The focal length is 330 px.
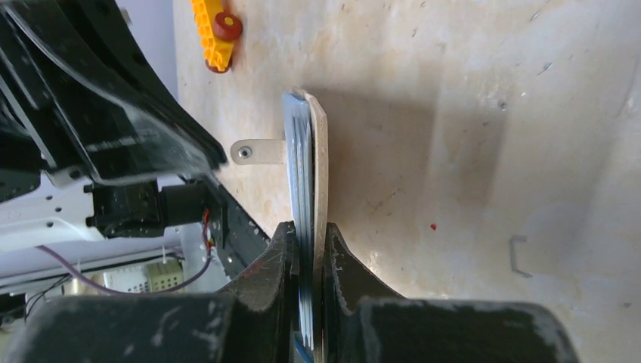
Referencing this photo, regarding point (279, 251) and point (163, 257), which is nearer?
point (279, 251)

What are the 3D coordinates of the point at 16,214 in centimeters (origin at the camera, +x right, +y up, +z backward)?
(-35.9, -3.6, -38.1)

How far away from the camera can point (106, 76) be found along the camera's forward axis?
171 millimetres

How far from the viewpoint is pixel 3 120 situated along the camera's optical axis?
0.714 feet

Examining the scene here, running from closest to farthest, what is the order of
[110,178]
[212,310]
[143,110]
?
[212,310] → [143,110] → [110,178]

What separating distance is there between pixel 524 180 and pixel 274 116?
0.700ft

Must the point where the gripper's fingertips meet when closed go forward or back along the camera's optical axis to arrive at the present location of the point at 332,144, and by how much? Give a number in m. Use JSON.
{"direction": "forward", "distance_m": 0.065}

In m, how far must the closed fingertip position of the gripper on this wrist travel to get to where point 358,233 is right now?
0.059

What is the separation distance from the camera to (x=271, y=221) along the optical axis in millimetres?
318

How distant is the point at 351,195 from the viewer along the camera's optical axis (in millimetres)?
202

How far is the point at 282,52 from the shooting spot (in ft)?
0.850

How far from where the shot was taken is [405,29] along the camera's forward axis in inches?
5.96

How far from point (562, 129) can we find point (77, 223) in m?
0.485

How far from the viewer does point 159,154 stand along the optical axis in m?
0.183

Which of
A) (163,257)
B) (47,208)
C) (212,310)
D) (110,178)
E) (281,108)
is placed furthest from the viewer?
(163,257)

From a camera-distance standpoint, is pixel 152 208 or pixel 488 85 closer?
pixel 488 85

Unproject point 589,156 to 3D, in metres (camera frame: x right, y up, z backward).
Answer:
(0.081, 0.008, -0.097)

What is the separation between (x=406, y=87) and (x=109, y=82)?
0.153 meters

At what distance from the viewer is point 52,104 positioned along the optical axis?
6.84 inches

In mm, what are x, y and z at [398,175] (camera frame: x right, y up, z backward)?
(40, 4, -166)

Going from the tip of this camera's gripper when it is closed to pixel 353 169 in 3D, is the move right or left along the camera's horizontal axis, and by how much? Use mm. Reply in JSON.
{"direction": "right", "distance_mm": 24}

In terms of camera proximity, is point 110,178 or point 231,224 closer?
point 110,178

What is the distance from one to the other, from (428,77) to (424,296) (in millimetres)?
104

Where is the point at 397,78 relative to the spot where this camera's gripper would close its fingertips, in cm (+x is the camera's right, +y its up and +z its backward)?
(4.1, 7.2, -1.0)

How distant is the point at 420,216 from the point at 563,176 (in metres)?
0.064

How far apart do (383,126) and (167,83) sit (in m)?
0.672

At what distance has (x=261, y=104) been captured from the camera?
0.307m
